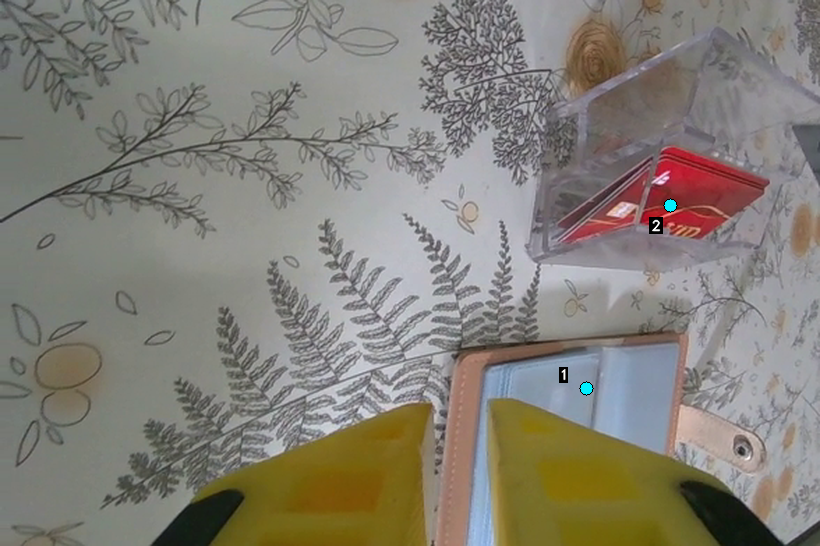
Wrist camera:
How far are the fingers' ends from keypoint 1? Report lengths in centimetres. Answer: roughly 15.3 cm
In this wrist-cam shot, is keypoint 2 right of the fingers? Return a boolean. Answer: true
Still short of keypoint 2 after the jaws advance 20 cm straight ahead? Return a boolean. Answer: false
